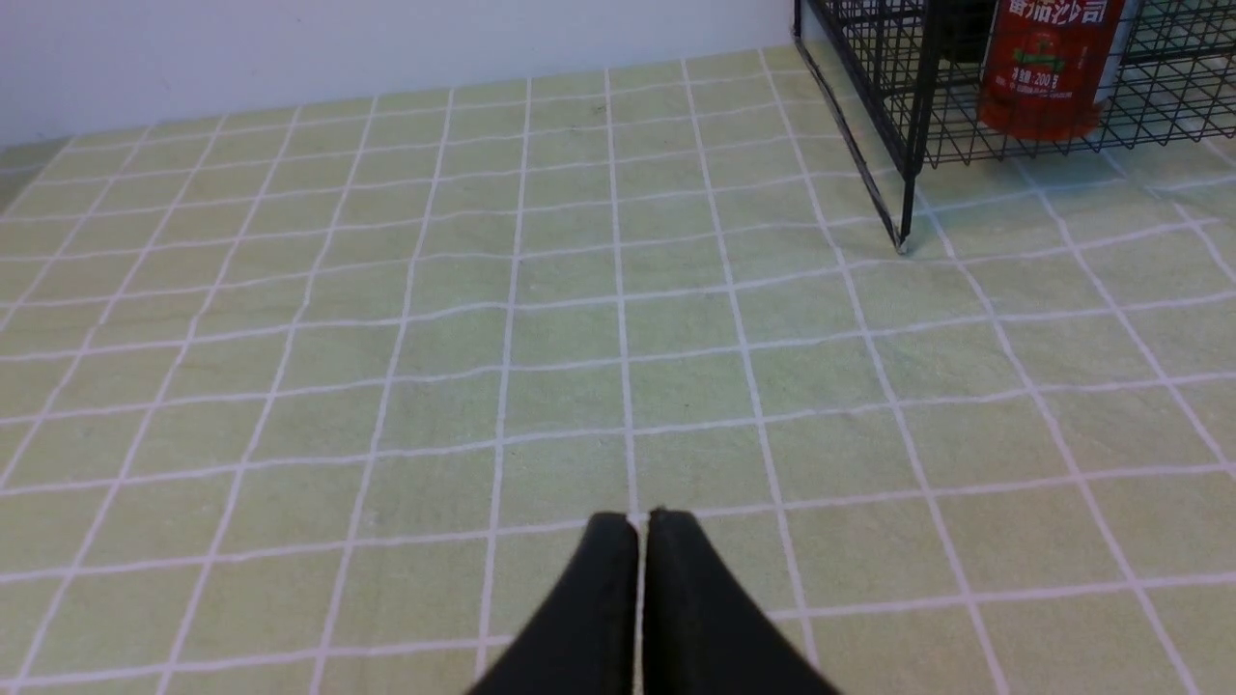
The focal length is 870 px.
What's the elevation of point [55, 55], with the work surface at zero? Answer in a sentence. It's 0.048 meters up.
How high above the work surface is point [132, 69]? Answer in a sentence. Its height is 0.033 meters.
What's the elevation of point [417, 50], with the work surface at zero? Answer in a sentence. Its height is 0.024 meters.
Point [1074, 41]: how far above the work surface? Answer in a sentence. It's 0.071 meters up.
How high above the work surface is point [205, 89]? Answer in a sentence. It's 0.016 meters up.
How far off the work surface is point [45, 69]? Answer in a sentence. It's 0.041 meters up.
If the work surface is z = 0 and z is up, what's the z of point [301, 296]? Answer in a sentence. It's 0.000 meters up.
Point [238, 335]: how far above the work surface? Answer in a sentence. It's 0.000 meters up.
